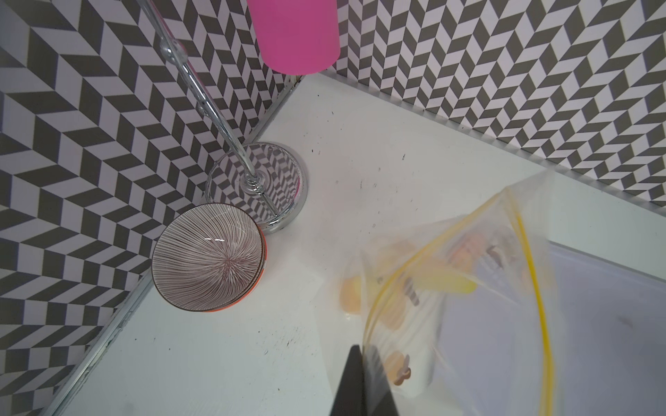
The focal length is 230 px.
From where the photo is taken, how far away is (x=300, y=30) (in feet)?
0.69

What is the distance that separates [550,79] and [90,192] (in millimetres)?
627

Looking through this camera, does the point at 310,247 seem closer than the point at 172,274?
No

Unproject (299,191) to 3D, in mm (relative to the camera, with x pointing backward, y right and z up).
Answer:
(-376, -80, 43)

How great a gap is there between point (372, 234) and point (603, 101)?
389 millimetres

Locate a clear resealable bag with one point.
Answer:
(468, 288)

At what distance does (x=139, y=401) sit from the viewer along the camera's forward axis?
28.2 cm

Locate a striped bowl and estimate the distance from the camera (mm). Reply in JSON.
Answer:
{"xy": [209, 257], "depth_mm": 301}

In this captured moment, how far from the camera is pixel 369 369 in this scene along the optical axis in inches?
3.06

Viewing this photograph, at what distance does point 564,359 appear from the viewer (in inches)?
12.63

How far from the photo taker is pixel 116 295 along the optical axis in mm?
332

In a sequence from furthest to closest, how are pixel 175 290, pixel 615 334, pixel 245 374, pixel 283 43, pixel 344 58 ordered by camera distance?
pixel 344 58 > pixel 615 334 > pixel 245 374 > pixel 175 290 > pixel 283 43

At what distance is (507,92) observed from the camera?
0.39 meters

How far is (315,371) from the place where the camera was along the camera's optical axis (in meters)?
0.30

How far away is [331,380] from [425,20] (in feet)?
1.67

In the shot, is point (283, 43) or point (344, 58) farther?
point (344, 58)

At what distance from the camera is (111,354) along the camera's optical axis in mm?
298

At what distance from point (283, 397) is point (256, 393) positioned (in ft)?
0.11

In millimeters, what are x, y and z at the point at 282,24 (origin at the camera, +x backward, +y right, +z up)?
(-206, -60, 163)
